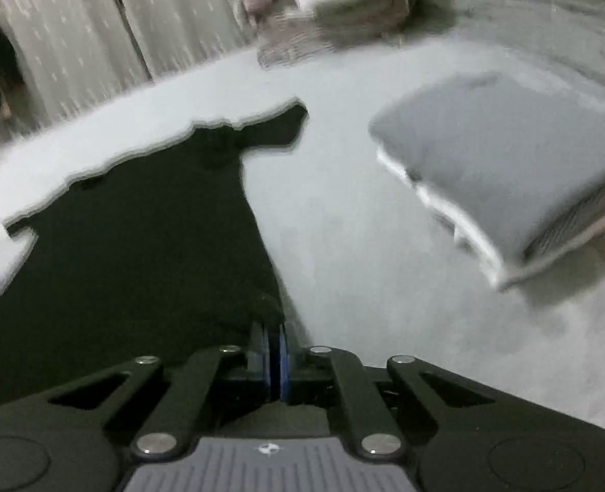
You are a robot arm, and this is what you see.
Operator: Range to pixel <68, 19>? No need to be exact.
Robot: Around 198 centimetres.
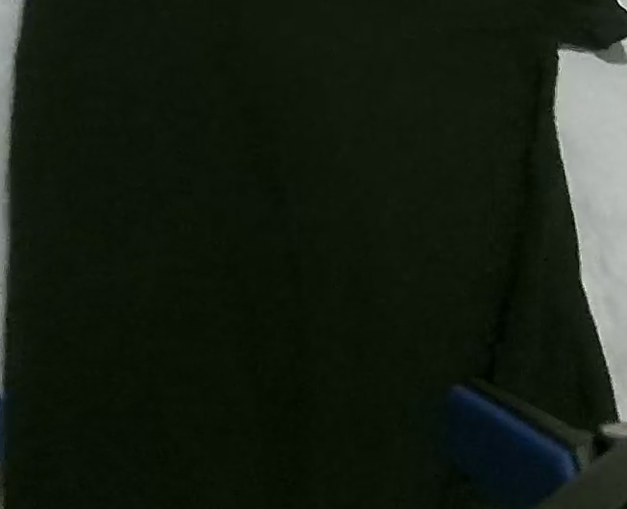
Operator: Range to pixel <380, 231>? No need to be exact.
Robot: Around 25 centimetres.
